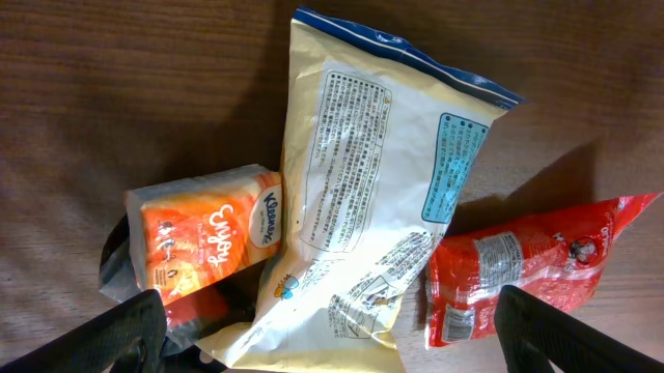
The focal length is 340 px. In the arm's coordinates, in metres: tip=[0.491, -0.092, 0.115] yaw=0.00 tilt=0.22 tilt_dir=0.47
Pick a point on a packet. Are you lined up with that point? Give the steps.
Packet: at (541, 253)
Where the gripper would land: (299, 198)
Offset right in the image: about 0.161 m
Offset up in the image: about -0.053 m
Image right, in the arm's axes = (cos(yaw), sin(yaw)) = (cos(0.00), sin(0.00)) = (1.000, 0.000)
Image up, in the arm's axes = (-sin(yaw), cos(yaw)) = (0.000, 1.000)
Move = offset right * image right + offset up * image up = 0.161 * (1.000, 0.000) + (-0.053) * (0.000, 1.000) = (0.161, -0.053) m
Target = tip + move = (0.491, -0.092) + (0.161, -0.053) = (0.652, -0.145) m
Distance to move = sqrt(0.161^2 + (-0.053)^2) = 0.169 m
Lined up (within 0.02 m)? 0.169 >= 0.02, so no
